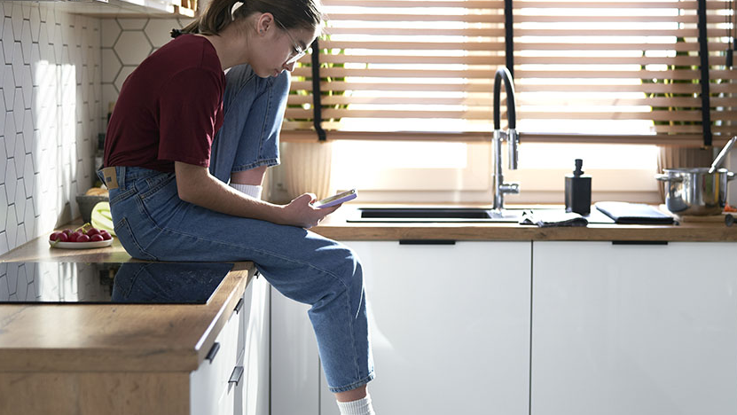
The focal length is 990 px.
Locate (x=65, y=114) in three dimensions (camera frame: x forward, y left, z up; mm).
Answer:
(2825, 866, 265)

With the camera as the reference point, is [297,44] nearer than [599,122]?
Yes

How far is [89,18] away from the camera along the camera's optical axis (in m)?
3.07

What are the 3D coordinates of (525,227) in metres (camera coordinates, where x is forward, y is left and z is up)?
(2.75, -0.43, -0.05)

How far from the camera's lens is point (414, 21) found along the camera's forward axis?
3.25 m

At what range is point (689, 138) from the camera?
10.7ft

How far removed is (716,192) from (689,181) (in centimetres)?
9

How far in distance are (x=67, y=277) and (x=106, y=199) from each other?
0.75 metres

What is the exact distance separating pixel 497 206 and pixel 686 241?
59 centimetres

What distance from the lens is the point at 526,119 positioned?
10.7 feet

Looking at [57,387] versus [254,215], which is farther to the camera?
[254,215]

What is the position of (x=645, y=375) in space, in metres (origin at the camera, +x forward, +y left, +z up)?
(2.80, -0.77, -0.47)

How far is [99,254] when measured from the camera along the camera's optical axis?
92.1 inches

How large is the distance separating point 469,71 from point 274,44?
46.2 inches

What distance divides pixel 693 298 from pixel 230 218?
4.48 ft

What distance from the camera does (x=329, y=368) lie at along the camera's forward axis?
2.21 meters

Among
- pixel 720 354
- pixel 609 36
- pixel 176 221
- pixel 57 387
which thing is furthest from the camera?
pixel 609 36

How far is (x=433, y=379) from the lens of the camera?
2.82m

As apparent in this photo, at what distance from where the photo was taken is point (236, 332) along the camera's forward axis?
207cm

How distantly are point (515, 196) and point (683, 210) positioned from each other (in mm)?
633

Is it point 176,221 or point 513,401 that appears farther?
point 513,401

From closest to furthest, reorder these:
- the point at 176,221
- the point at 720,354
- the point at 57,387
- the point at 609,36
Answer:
the point at 57,387
the point at 176,221
the point at 720,354
the point at 609,36

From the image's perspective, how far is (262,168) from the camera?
8.13ft
